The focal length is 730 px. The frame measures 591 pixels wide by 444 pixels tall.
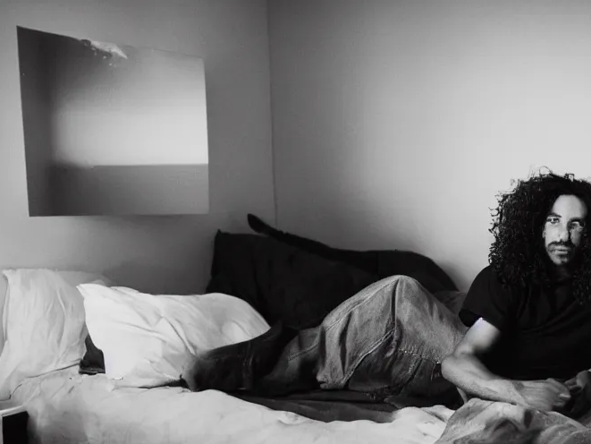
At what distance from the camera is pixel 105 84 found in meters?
2.57

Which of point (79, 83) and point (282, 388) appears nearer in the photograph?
point (282, 388)

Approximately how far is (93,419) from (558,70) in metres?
2.05

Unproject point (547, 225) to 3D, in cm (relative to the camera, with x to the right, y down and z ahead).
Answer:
(61, 1, 180)

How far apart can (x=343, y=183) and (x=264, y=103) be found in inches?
22.6

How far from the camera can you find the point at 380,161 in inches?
129

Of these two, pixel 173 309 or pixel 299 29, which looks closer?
pixel 173 309

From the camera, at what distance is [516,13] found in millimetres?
2863

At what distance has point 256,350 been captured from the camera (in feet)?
6.72

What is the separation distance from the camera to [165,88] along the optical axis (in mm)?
2772

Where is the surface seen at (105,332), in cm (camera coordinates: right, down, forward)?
(-57, 33, 215)

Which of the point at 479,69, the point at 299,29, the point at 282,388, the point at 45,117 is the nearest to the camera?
the point at 282,388

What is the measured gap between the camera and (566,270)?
71.5 inches

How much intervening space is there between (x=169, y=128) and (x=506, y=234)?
56.4 inches

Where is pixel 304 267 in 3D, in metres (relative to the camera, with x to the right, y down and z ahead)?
(0.03, 0.18, 2.83)

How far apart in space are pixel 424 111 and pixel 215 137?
915mm

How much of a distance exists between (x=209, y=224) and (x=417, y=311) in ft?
4.63

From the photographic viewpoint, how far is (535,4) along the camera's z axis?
9.23 feet

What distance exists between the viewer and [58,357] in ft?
7.65

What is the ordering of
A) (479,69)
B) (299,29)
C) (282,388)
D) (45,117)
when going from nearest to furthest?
(282,388) → (45,117) → (479,69) → (299,29)

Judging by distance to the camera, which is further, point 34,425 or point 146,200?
point 146,200

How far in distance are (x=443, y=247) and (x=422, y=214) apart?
17 centimetres

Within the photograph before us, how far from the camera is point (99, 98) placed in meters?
2.56
